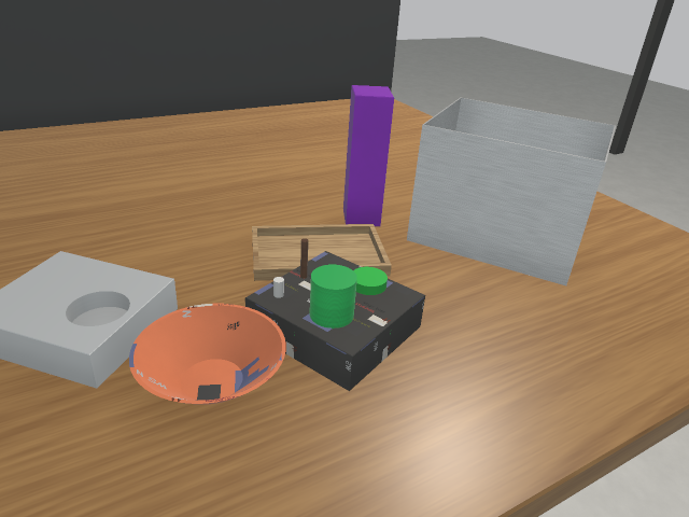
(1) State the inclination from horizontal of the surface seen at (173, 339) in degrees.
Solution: 46 degrees
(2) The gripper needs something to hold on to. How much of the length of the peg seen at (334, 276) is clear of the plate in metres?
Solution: 0.04 m
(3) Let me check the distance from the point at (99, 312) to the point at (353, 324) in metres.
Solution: 0.22 m
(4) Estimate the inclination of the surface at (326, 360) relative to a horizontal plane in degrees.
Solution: 90 degrees
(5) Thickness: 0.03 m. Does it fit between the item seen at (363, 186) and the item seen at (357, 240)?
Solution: No
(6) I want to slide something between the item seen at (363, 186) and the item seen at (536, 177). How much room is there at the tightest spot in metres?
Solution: 0.04 m
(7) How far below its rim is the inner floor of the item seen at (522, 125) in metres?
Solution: 0.14 m
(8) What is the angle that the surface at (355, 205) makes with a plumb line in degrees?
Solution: 0 degrees
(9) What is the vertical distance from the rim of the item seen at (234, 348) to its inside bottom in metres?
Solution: 0.03 m
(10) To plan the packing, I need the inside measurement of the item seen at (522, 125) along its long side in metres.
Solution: 0.18 m
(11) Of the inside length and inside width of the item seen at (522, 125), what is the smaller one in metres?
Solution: 0.14 m
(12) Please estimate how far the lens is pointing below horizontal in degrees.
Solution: 31 degrees
